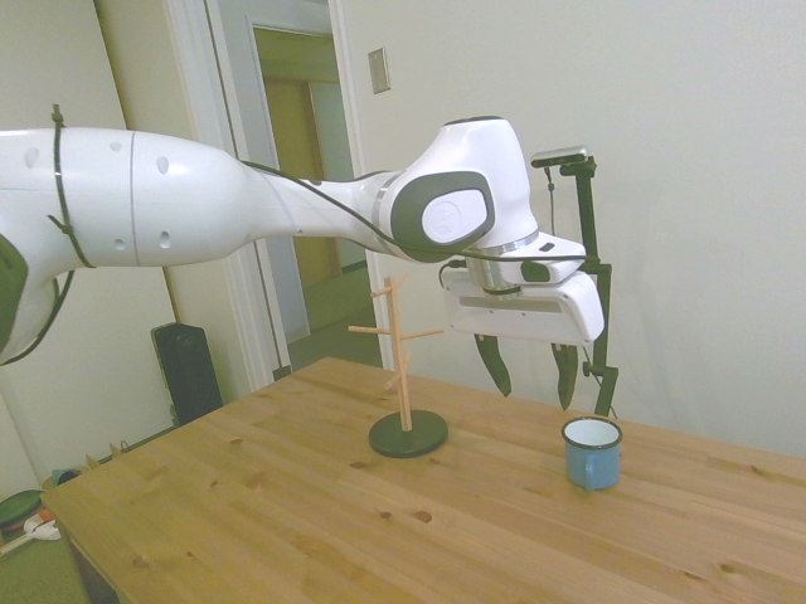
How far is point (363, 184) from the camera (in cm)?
55.9
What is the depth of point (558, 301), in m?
0.53
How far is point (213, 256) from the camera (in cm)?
41.6
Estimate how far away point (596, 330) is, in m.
0.52
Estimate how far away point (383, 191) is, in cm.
49.7
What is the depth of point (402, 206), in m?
0.46
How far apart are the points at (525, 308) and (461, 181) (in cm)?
17.4
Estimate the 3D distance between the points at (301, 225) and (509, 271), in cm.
22.8
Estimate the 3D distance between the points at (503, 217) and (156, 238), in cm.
32.4
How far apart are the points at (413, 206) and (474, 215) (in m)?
0.06
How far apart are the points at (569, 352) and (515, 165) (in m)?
0.22
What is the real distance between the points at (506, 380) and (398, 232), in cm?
28.7
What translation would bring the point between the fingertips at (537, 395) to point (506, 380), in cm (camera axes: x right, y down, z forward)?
-3.4, -1.6, 2.2
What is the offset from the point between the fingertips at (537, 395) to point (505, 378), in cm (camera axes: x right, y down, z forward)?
-3.6, -2.0, 1.9
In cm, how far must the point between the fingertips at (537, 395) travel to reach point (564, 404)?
4.6
